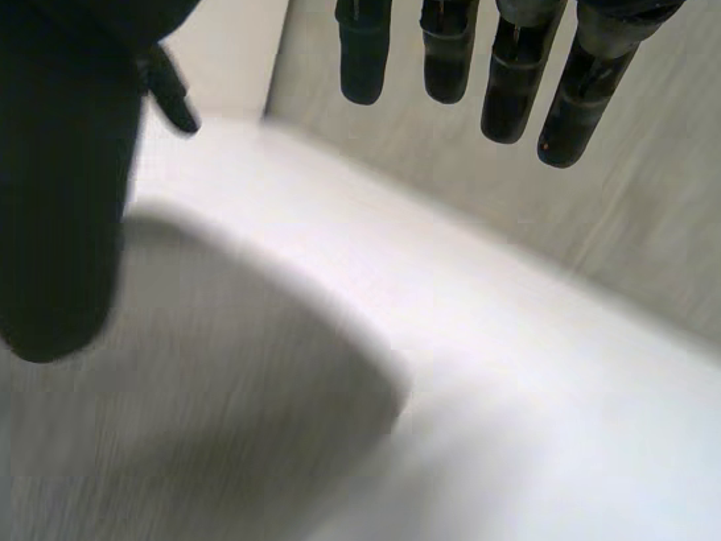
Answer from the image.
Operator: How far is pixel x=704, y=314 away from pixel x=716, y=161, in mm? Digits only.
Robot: 153
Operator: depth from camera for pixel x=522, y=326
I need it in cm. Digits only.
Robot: 50.3
